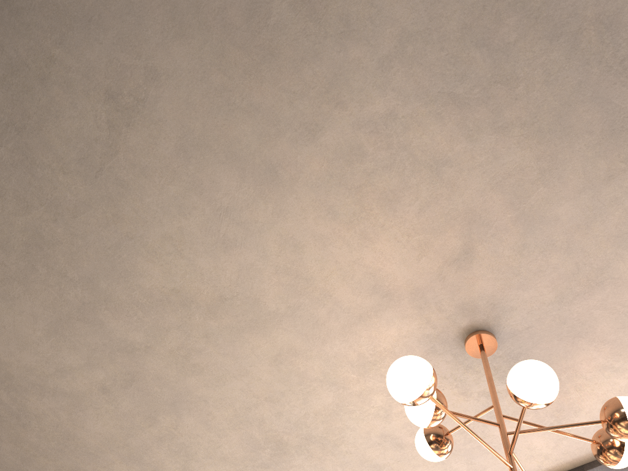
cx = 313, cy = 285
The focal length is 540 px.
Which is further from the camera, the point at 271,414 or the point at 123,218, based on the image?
the point at 271,414

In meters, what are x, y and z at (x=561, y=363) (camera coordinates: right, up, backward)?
(1.37, -0.44, -3.01)

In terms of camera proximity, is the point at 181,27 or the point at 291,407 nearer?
the point at 181,27

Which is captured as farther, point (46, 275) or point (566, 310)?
point (46, 275)

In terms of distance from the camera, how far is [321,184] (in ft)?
8.58

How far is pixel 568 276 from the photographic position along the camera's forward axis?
273cm

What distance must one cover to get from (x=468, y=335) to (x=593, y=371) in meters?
0.73

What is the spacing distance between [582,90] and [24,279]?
3.01 meters

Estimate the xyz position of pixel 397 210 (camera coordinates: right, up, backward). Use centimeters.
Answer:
(41, 36, -264)

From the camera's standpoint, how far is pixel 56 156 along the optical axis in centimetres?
269

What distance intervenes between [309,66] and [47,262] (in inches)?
71.5

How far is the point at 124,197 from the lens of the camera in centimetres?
276

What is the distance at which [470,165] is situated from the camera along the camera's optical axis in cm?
249

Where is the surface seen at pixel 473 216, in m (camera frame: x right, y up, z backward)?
(0.77, 0.33, -2.62)

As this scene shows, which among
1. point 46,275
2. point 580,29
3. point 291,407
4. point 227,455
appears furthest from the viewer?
point 227,455

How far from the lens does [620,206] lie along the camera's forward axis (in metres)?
2.52

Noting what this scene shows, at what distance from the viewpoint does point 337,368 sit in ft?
10.5

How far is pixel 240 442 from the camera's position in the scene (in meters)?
3.61

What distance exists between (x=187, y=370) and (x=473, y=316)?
1720 millimetres

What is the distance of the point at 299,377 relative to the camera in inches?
128

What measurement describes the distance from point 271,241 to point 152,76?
0.95 meters

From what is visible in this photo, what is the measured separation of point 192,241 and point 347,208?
2.76 ft

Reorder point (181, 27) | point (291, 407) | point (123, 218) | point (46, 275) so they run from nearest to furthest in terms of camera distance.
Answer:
1. point (181, 27)
2. point (123, 218)
3. point (46, 275)
4. point (291, 407)
